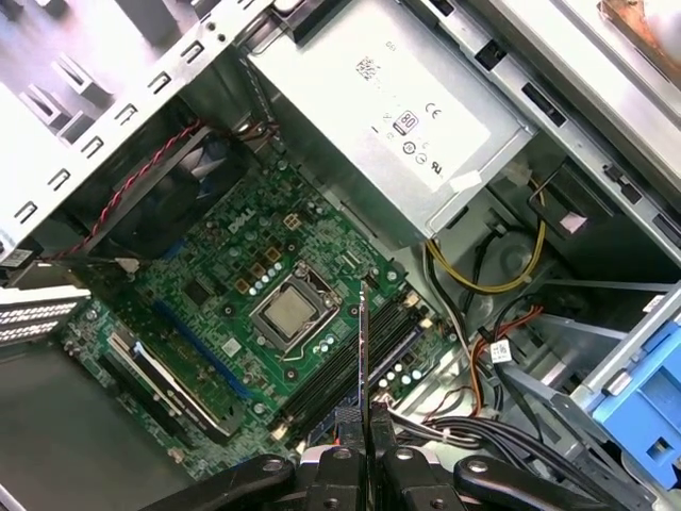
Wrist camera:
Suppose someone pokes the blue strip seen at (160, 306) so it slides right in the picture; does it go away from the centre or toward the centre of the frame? Toward the centre
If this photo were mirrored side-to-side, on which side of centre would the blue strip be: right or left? Right
